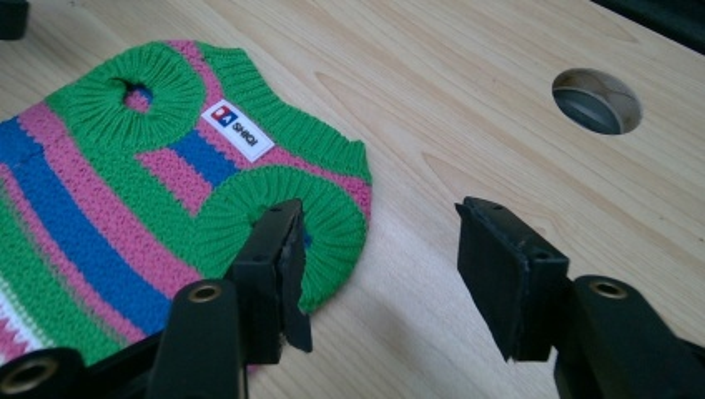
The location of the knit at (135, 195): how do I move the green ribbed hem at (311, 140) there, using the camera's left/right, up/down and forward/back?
7.5 cm to the left, 2.7 cm down and 2.0 cm back.
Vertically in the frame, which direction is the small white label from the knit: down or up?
Up.
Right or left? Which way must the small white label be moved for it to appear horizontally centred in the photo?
Right.
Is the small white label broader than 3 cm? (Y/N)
N.
